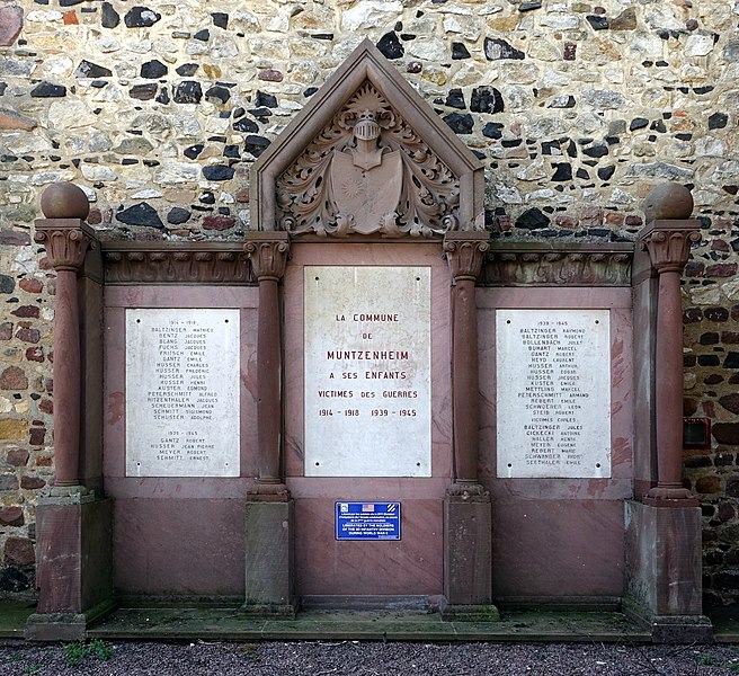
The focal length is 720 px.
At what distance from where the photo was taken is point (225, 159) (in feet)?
21.6

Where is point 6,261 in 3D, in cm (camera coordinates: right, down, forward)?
(-330, -69, 657)

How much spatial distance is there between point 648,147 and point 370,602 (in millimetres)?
4736

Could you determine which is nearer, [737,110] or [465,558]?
[465,558]

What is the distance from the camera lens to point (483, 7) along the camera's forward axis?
21.9 feet

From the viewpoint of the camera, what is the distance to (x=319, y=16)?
21.9 ft

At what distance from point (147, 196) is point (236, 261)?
1.18 metres

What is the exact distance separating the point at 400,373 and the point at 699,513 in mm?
2513

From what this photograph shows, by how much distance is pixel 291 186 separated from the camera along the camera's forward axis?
5.98 meters

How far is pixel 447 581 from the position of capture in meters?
5.68

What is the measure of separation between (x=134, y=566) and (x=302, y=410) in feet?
6.18

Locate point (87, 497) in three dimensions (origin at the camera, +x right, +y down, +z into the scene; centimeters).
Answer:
(-218, 123, 560)

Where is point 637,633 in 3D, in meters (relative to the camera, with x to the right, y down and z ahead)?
(1.97, 2.18, 5.33)

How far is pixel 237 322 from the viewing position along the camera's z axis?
6125 millimetres

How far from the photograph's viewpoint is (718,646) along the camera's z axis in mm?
5324

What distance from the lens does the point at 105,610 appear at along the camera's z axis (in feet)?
18.6

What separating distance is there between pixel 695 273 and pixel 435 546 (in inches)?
136

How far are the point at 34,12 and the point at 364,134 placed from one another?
335 centimetres

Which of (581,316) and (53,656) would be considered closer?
(53,656)

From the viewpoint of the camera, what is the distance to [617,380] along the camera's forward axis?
20.0ft

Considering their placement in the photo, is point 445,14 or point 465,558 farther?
point 445,14
